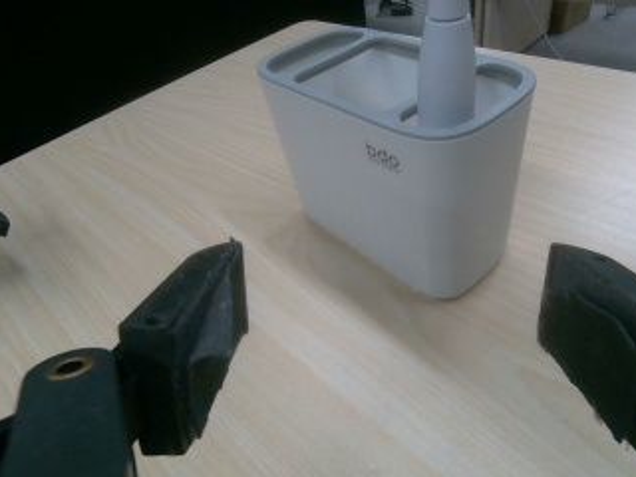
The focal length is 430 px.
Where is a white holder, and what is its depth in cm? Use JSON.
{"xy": [404, 185], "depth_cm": 19.8}
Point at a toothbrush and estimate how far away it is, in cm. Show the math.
Position in the image: (448, 58)
Opposite edges: (420, 63), (474, 63)
Span in the image = 474 - 420 = 54 px
True span ~ 2.0 cm
Distance from the camera = focal length * true span / span in the image = 430 * 2.0 / 54 = 15.9 cm
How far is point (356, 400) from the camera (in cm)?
21.6
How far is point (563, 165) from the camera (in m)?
0.324
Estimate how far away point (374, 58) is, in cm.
26.6
